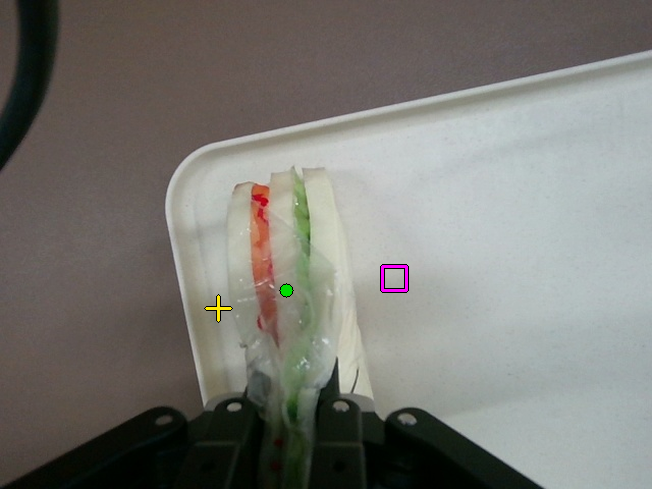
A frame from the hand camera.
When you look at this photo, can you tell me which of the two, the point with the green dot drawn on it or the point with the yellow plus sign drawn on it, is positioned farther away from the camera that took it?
The point with the yellow plus sign drawn on it, it's more distant.
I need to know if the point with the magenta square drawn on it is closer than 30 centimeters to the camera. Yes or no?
Yes.
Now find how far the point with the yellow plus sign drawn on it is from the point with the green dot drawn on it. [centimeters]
~9.2 centimeters
